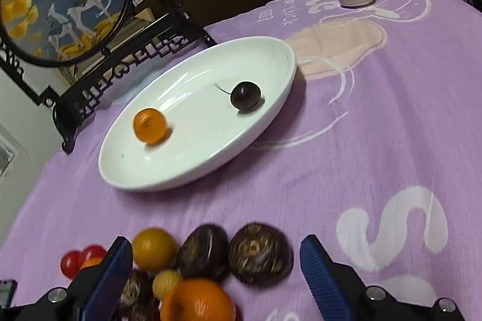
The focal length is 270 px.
Would the dark round fruit near <244, 97> make it through a 0.05 meters-wide passage? Answer yes or no. yes
How wide must the gripper open to fit around the dark brown wrinkled fruit near <259, 250> (m)? A rough figure will do. Edge to edge, the dark brown wrinkled fruit near <259, 250> spans 0.04 meters.
Find the depth of the dark round fruit near <244, 97>. Answer in m. A rough figure will do. Measured from the camera, the dark round fruit near <244, 97> is 0.25 meters away.
Now determine: the dark brown wrinkled fruit near <259, 250> or the white plate near <208, 131>, which is farther from the camera? Of the dark brown wrinkled fruit near <259, 250> and the white plate near <208, 131>, the more distant from the viewpoint is the white plate.
